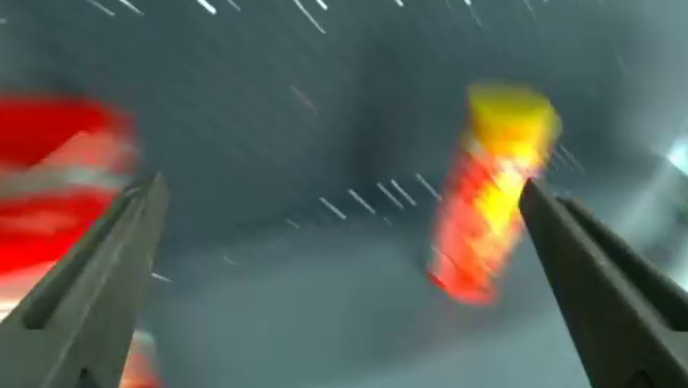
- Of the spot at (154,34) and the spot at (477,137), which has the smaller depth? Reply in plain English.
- That would be the spot at (154,34).
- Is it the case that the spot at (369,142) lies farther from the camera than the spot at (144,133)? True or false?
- True
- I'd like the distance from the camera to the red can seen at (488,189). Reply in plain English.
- Its depth is about 42.0 cm.
